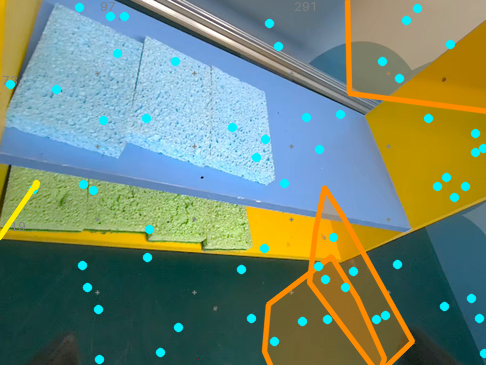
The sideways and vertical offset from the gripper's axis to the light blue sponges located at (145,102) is 7.5cm to the left and 0.8cm up.
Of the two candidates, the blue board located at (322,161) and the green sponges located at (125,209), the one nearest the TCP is the green sponges.
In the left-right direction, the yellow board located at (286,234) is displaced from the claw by 8.0cm to the right.
